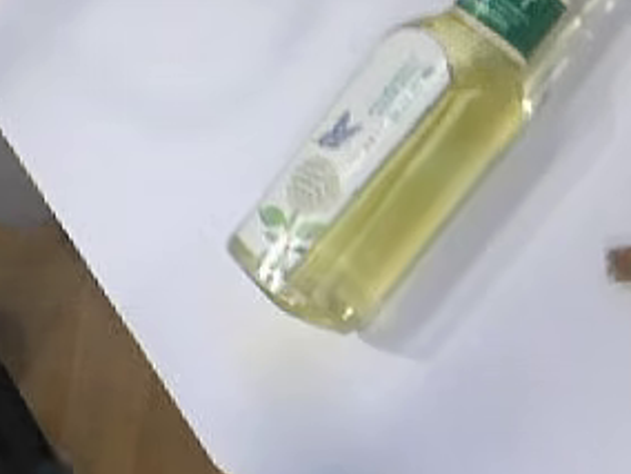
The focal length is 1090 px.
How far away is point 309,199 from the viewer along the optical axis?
0.46m

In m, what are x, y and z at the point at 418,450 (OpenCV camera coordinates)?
(0.045, 0.093, 0.469)

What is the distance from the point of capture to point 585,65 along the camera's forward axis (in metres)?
0.48

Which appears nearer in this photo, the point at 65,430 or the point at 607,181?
the point at 607,181

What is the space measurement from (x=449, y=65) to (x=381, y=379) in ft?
0.47

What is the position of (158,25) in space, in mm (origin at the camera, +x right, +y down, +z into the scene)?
(-92, -125, 654)

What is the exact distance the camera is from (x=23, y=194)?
5.187 ft

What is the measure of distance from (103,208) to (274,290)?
0.670 feet

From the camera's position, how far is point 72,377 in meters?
1.73

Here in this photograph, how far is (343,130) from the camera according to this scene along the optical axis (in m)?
0.46

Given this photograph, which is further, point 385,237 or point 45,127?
point 45,127

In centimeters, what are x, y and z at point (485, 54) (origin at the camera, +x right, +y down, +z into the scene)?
(7.0, -7.5, 45.1)

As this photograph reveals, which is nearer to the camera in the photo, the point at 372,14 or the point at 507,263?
the point at 507,263

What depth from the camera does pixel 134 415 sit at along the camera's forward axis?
63.67 inches

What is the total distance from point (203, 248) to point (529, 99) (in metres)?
0.19

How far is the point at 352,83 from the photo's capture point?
47.0cm

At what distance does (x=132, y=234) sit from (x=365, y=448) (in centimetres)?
20.4

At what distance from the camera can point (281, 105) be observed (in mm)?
576

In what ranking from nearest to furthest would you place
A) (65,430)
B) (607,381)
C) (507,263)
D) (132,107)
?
(607,381)
(507,263)
(132,107)
(65,430)

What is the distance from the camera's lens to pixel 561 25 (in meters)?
0.47

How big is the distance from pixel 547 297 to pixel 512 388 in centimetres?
4.1

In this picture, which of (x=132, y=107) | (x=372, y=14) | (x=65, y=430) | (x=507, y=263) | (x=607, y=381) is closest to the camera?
(x=607, y=381)
